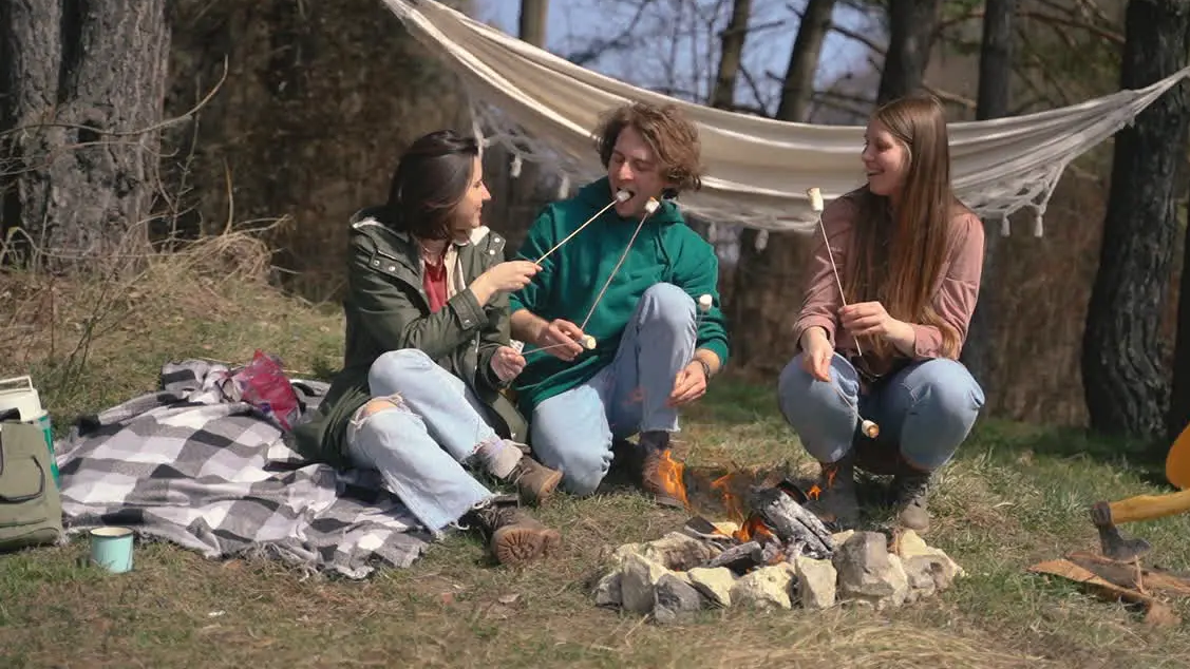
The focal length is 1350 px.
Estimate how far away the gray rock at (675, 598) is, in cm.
245.9
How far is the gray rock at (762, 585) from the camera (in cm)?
250.0
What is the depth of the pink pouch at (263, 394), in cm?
345.9
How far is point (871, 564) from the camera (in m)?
2.55
